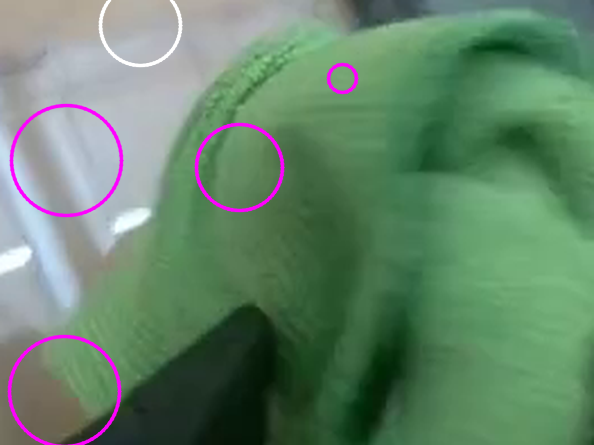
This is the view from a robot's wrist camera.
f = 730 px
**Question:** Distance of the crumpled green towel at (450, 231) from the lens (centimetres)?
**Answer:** 8.0 cm

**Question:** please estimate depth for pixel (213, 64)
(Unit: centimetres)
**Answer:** 24.7 cm

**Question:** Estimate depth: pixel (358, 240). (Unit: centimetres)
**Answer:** 8.7 cm

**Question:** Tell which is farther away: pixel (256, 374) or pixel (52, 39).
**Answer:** Pixel (52, 39)

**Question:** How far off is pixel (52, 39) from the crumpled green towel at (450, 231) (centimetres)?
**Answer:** 18.5 cm

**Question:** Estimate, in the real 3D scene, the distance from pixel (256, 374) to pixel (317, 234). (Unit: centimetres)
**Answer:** 1.9 cm

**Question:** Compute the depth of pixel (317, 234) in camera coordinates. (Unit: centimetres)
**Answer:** 9.4 cm

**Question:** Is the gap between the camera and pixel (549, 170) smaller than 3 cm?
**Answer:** No

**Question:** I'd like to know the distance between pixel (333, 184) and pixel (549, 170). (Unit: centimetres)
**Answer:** 2.5 cm

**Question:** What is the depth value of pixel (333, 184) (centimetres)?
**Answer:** 9.0 cm

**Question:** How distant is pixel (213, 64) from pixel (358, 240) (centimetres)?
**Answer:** 17.3 cm

